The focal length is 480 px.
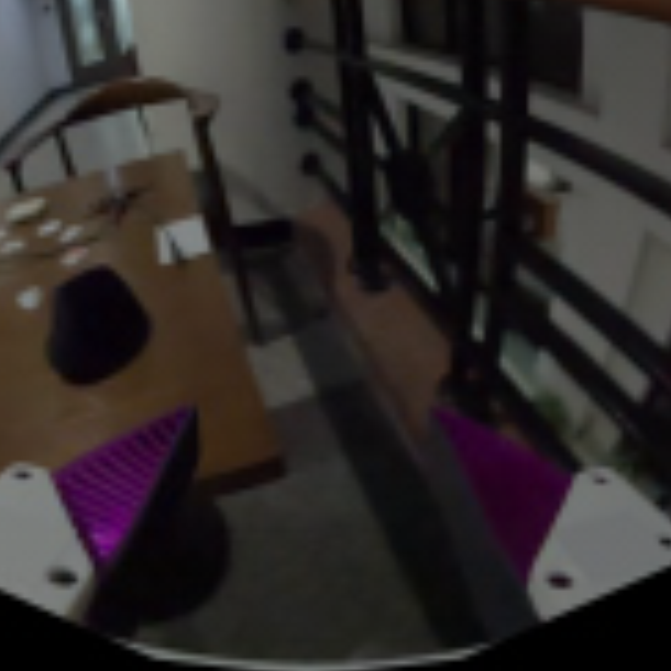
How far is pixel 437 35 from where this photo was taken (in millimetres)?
4721

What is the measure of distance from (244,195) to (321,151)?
34.3cm

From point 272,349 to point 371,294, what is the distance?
0.363m

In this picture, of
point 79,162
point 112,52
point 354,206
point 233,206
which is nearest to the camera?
point 354,206

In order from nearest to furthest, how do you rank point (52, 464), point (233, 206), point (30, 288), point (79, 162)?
1. point (52, 464)
2. point (30, 288)
3. point (233, 206)
4. point (79, 162)

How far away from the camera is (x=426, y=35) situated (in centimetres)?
473.3

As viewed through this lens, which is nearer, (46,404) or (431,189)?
(46,404)

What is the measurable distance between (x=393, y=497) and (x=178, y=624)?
59.0cm

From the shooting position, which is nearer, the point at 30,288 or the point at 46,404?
the point at 46,404

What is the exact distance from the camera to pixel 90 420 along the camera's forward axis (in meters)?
0.351

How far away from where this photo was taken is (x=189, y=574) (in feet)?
3.232

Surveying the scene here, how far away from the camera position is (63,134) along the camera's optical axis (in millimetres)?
1251

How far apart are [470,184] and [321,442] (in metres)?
0.791

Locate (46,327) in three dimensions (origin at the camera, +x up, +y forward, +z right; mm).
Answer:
(-4, 445, -303)

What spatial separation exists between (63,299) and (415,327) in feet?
3.626

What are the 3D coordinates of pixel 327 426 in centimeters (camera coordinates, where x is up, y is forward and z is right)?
(-25.1, 130.9, -2.0)

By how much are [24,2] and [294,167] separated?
19.093 ft

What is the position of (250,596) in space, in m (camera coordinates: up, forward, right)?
(-0.596, 0.947, -0.175)

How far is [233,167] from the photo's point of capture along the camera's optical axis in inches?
66.56

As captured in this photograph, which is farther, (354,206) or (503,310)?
(354,206)

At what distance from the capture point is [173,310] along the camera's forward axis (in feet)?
1.501

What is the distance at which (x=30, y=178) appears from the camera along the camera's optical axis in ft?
9.584

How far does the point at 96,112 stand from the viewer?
1262mm
